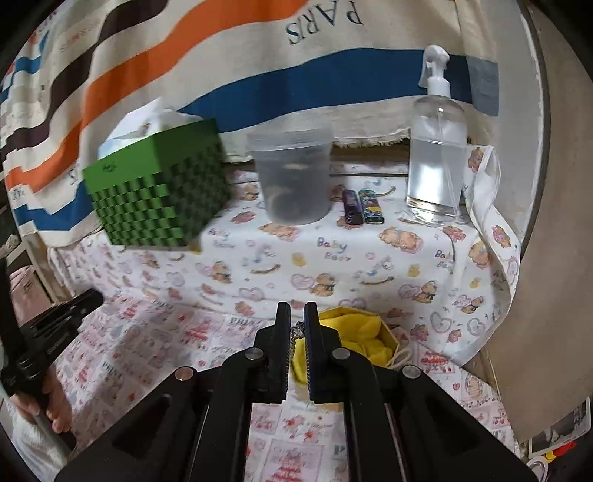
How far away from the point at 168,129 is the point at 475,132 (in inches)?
13.69

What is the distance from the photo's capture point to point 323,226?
0.246 meters

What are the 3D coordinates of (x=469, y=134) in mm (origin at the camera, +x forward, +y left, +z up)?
(191, -212, 141)

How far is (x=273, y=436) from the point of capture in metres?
0.178

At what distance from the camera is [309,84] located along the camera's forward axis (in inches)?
8.98

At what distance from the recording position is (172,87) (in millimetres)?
255

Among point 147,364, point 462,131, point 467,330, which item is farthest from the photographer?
point 467,330

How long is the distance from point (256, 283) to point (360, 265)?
0.431ft

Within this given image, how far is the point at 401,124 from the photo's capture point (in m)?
0.217

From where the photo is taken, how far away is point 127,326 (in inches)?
12.11

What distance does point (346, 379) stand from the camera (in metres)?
0.065

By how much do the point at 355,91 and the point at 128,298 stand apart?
1.741ft

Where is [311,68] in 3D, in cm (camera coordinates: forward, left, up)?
(20.9, -1.7, 22.0)

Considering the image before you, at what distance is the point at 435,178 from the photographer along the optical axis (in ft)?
0.733

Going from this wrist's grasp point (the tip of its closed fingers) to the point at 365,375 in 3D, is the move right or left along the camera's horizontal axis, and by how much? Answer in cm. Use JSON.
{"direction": "right", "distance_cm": 2.1}

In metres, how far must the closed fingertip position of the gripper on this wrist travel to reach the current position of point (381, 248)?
0.136

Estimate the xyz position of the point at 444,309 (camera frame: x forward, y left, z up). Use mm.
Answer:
(231, -182, -73)

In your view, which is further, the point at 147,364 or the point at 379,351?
the point at 147,364

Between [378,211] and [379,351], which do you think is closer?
[379,351]

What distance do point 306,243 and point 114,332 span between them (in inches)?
14.90

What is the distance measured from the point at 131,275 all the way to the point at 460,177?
1.781ft

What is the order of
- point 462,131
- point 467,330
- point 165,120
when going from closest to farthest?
point 462,131
point 165,120
point 467,330

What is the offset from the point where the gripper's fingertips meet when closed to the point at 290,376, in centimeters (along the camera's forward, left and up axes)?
(10.9, 0.9, -11.1)

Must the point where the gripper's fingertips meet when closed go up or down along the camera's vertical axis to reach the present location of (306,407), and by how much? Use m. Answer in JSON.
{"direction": "down", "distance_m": 0.137}

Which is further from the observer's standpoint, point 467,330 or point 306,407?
point 467,330

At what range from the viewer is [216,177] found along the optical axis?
29.6 centimetres
